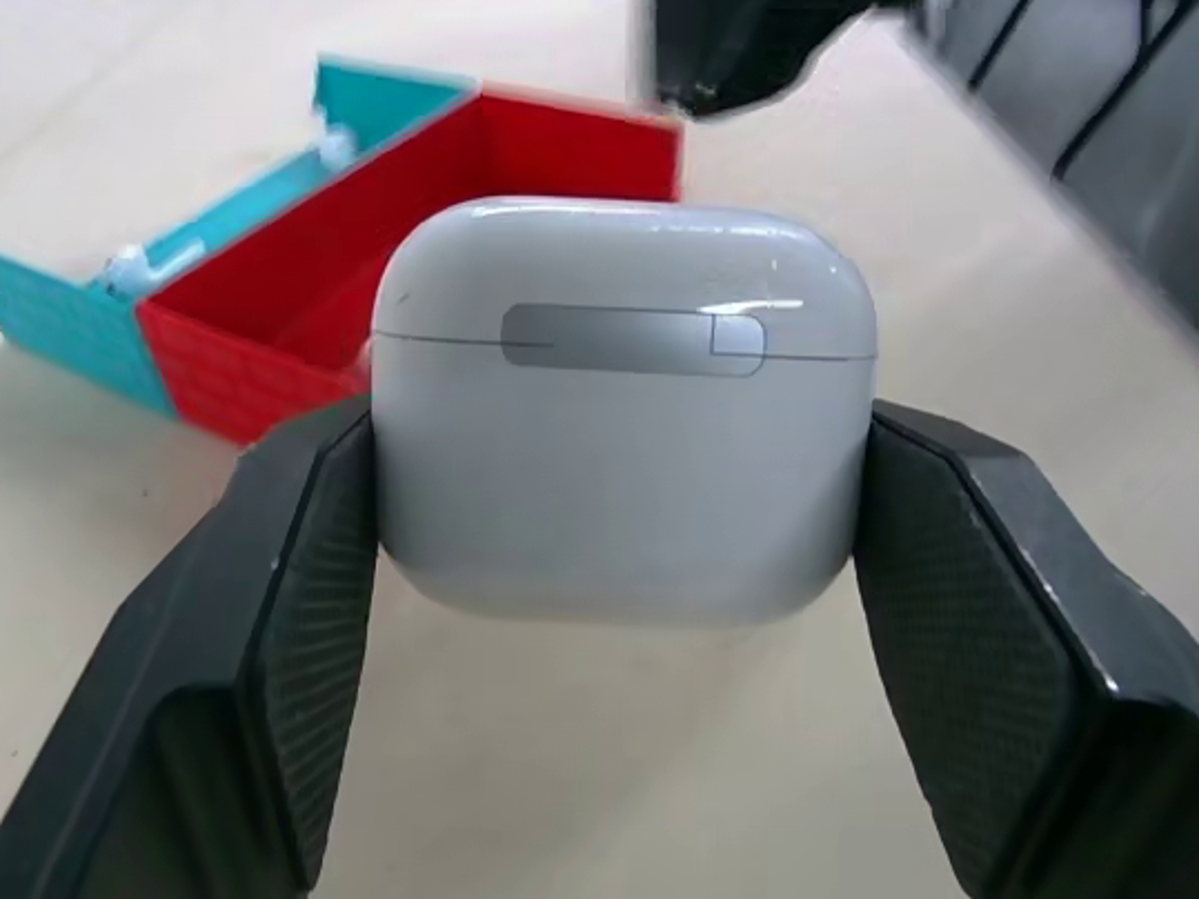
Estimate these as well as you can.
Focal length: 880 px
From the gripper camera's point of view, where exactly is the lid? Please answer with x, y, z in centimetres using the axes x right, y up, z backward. (-0.5, 1.0, -8.6)
